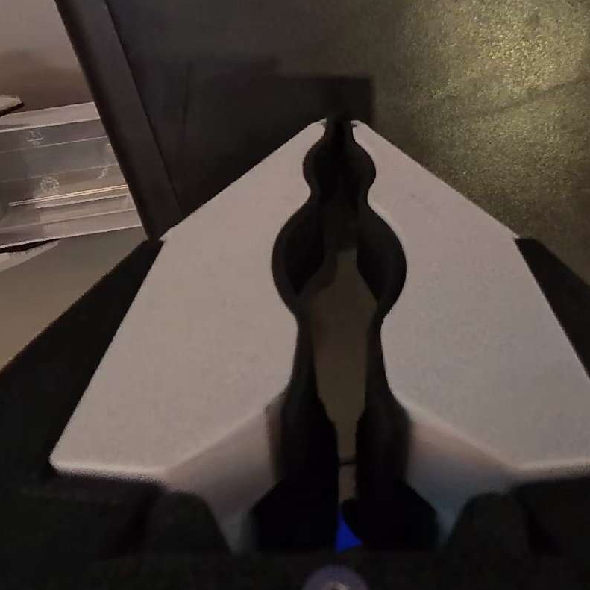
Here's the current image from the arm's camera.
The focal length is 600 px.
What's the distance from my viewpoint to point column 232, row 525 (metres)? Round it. I'd say 0.08 m.
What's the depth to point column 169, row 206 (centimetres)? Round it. Somewhere near 16 cm.
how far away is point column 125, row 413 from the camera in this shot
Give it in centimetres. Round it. Close to 7 cm.
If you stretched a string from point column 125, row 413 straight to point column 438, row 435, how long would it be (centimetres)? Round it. Straight line: 4 cm.
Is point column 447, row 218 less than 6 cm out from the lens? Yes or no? no
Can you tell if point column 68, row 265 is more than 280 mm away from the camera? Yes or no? yes
